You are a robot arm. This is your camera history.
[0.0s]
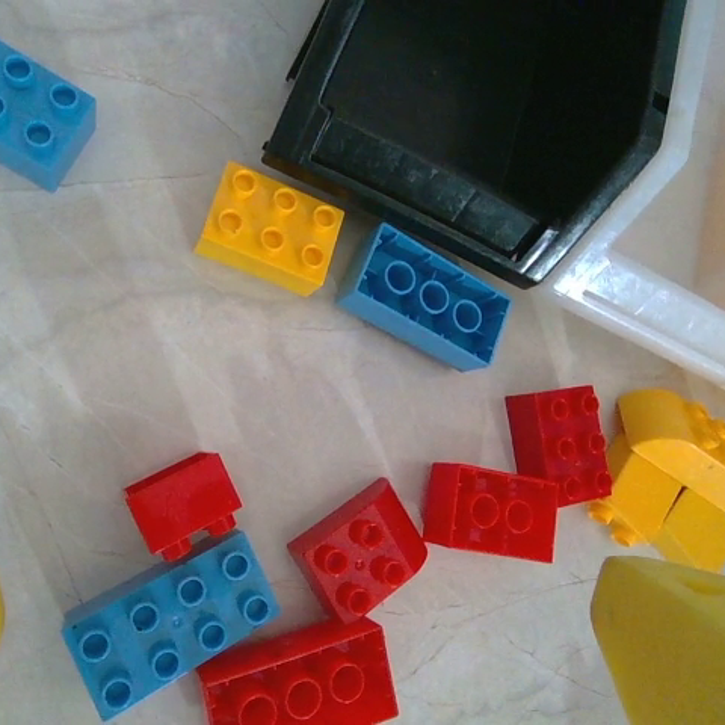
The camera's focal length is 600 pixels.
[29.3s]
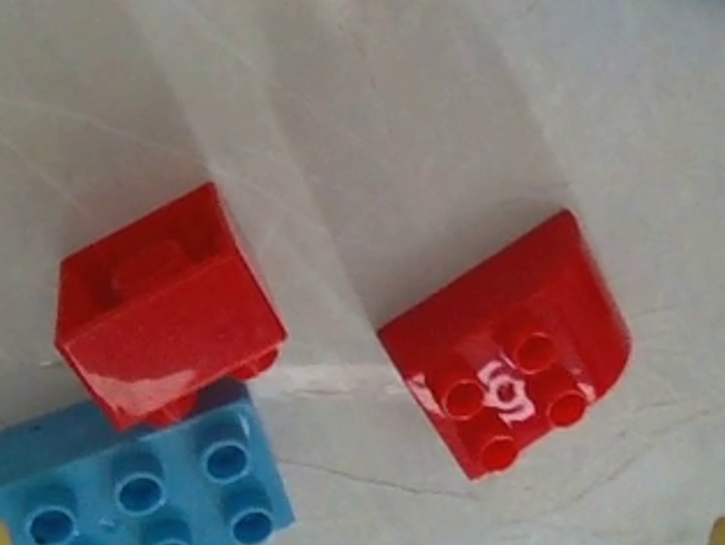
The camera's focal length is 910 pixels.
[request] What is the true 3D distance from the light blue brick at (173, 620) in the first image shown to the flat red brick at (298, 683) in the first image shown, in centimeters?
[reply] Around 4.7 cm.
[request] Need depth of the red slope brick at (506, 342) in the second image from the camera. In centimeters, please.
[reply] It's 17.1 cm away.
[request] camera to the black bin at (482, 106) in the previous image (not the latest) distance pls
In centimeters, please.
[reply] It's about 27.7 cm away.
